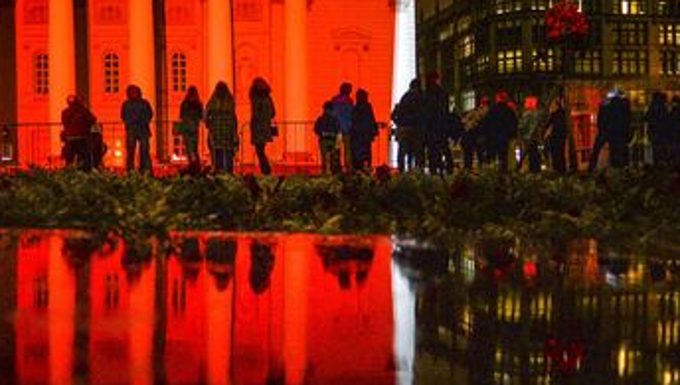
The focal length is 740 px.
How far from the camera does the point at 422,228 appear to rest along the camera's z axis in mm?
9172

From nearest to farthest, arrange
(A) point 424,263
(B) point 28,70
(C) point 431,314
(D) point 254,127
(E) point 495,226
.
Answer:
1. (C) point 431,314
2. (A) point 424,263
3. (E) point 495,226
4. (D) point 254,127
5. (B) point 28,70

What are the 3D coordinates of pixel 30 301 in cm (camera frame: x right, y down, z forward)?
(-219, 77, 519)

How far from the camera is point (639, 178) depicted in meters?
11.2

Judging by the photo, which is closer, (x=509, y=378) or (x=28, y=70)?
(x=509, y=378)

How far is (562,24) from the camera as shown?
27468mm

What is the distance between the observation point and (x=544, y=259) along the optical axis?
7244 mm

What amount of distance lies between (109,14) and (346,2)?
411 inches

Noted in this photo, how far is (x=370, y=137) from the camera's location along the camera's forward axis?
16.3m

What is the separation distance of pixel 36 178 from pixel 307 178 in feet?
15.0

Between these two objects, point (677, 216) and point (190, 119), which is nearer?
point (677, 216)

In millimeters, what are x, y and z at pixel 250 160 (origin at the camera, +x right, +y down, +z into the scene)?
(-3604, -1287, 29273)

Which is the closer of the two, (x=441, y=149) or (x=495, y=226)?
(x=495, y=226)

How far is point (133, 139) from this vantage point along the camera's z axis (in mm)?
15875

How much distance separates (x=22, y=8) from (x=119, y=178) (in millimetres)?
21564

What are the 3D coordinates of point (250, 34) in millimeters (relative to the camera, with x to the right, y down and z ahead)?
(-3989, -6985, 32034)

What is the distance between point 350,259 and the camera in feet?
23.9

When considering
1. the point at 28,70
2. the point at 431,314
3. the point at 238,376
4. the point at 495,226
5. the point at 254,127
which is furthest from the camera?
the point at 28,70

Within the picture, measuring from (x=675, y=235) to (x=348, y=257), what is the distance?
3660mm

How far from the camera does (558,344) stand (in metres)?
4.33

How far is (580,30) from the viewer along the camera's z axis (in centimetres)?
2759

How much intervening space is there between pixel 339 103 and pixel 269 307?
12.5 metres

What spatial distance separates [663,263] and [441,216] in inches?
112
